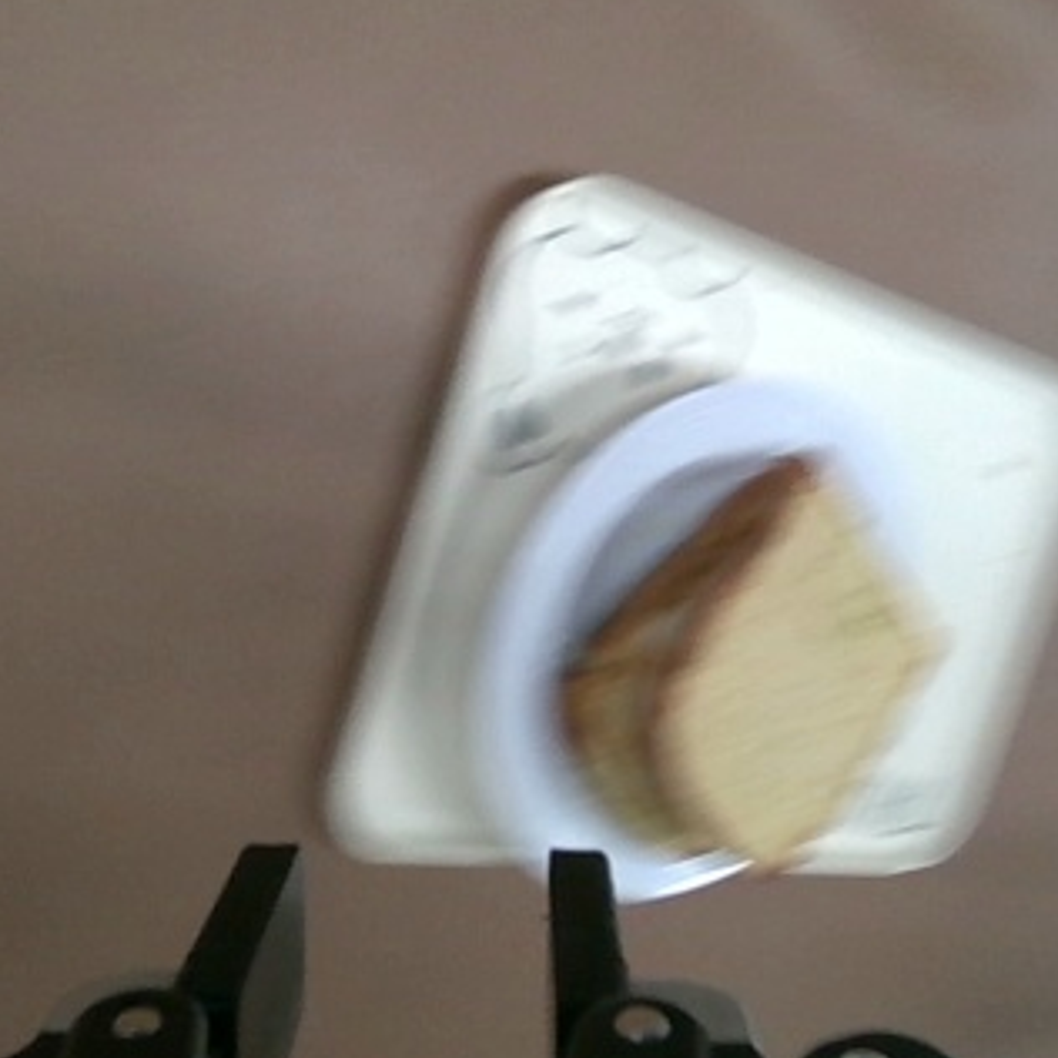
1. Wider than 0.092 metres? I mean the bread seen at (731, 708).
yes
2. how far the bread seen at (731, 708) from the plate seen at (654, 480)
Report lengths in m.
Roughly 0.099 metres in a straight line.
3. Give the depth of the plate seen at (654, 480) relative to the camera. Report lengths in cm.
The plate seen at (654, 480) sits about 53.6 centimetres away.
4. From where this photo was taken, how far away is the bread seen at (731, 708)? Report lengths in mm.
I'd estimate 494 millimetres.
